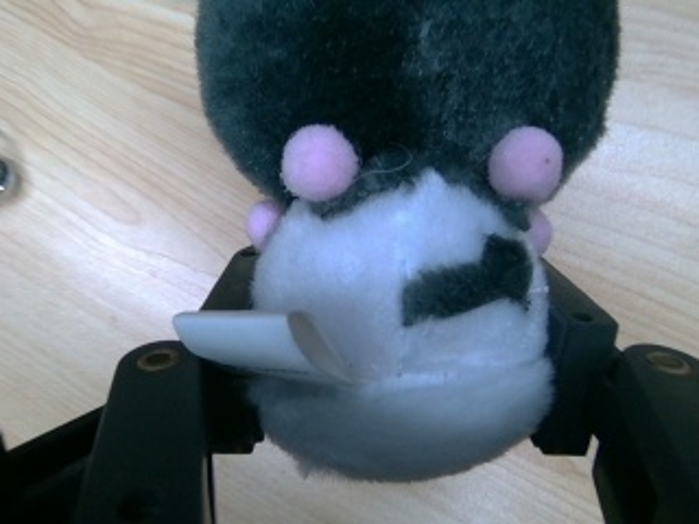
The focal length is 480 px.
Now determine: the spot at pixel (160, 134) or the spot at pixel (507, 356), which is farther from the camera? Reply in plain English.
The spot at pixel (160, 134) is further.
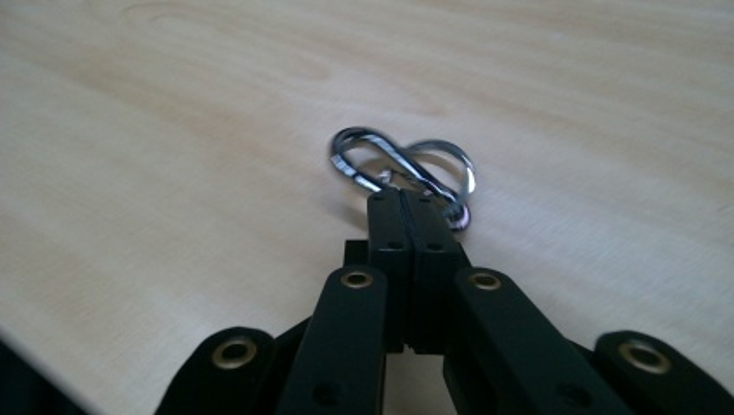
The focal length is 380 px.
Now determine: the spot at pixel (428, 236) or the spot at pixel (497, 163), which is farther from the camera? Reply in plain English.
The spot at pixel (497, 163) is further.
